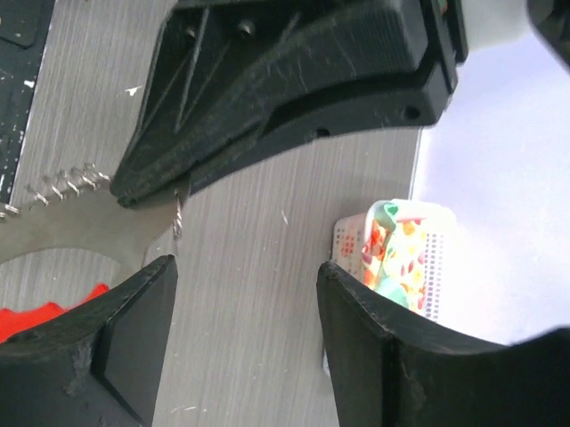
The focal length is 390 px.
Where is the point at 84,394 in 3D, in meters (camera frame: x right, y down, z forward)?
(-0.036, 0.033, 0.065)

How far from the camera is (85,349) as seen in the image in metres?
0.066

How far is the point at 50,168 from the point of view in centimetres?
39.9

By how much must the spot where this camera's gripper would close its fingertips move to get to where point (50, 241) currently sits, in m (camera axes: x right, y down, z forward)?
(-0.088, -0.008, 0.013)

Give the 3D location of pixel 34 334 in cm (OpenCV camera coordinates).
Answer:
(-4.9, 2.4, 7.1)

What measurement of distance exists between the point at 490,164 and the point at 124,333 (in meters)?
0.815

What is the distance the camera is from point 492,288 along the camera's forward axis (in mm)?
723

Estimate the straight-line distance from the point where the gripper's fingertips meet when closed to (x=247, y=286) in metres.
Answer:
0.445

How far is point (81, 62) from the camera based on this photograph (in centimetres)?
41.4

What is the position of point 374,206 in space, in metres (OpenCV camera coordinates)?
(0.135, -0.010, 0.601)

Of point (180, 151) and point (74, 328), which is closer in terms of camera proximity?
point (74, 328)

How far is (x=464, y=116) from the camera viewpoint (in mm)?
826

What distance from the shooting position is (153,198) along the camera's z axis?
14.8 centimetres

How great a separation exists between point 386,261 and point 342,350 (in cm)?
49.4

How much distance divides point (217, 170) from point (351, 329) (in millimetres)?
79

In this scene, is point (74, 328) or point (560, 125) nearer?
point (74, 328)

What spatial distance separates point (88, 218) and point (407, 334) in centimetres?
13.6

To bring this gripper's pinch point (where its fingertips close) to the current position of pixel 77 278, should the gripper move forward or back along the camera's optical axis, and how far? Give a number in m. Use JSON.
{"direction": "forward", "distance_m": 0.274}

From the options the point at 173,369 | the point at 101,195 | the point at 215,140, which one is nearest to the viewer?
the point at 215,140

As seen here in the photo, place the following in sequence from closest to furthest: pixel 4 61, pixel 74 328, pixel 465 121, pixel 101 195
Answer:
pixel 74 328
pixel 101 195
pixel 4 61
pixel 465 121

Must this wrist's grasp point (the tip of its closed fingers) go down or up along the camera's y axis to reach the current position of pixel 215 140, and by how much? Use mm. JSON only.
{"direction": "up", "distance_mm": 46}

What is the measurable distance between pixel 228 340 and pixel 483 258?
497 mm

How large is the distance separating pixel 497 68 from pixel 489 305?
18.23 inches

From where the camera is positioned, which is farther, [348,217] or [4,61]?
[348,217]

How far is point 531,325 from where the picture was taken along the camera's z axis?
66.9 cm

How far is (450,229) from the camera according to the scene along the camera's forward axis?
760 mm

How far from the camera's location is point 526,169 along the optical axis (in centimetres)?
72.0
